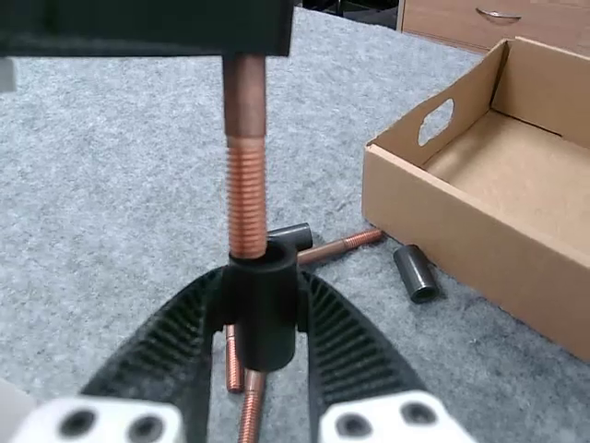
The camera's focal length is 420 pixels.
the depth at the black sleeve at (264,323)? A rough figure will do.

12 cm

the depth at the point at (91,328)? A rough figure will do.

27 cm

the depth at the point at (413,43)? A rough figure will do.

47 cm

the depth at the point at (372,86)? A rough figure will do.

42 cm

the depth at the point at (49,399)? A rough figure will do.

25 cm

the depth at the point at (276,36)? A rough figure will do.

9 cm

